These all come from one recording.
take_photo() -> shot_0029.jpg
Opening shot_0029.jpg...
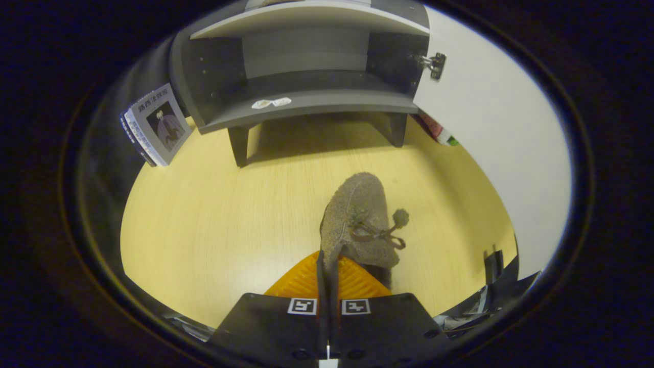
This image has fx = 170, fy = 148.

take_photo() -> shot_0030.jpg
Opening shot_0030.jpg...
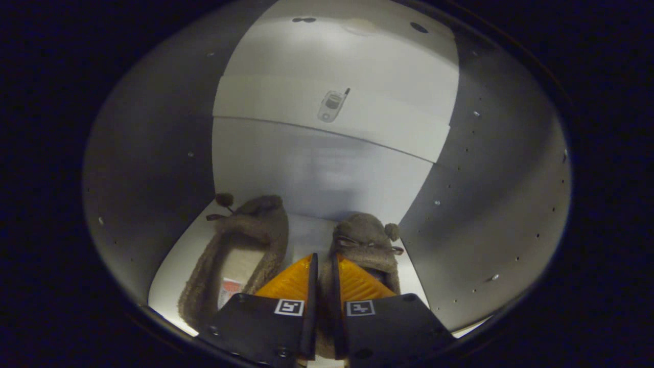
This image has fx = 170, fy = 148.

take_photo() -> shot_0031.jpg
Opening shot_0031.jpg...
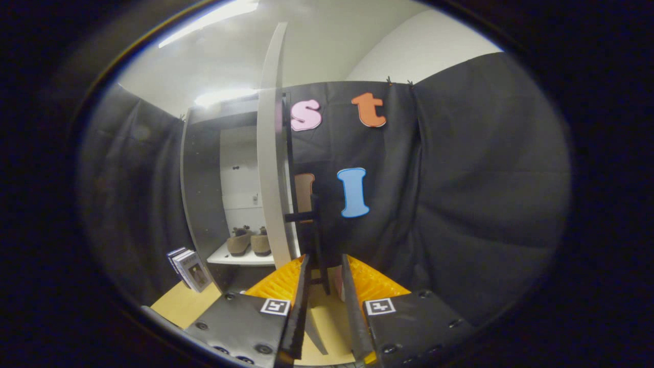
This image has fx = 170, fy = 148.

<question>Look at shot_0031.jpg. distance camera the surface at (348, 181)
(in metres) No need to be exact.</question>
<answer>0.85</answer>
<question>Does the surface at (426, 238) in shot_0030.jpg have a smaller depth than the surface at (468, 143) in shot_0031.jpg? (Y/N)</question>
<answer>Y.</answer>
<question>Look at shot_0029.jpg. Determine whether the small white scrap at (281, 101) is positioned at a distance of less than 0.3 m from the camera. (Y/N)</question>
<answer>Y.</answer>
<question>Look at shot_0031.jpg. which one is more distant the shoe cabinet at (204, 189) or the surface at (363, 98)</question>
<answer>surface at (363, 98)</answer>
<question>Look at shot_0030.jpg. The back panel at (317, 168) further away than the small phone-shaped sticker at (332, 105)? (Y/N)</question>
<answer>Y.</answer>
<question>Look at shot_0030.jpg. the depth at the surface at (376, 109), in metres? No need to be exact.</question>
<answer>0.18</answer>
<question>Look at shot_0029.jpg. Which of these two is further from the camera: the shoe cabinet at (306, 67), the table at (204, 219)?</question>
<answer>shoe cabinet</answer>
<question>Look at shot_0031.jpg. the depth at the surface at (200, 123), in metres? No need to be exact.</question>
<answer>0.38</answer>
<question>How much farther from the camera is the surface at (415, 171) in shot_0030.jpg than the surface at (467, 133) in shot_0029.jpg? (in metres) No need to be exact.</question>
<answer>0.08</answer>
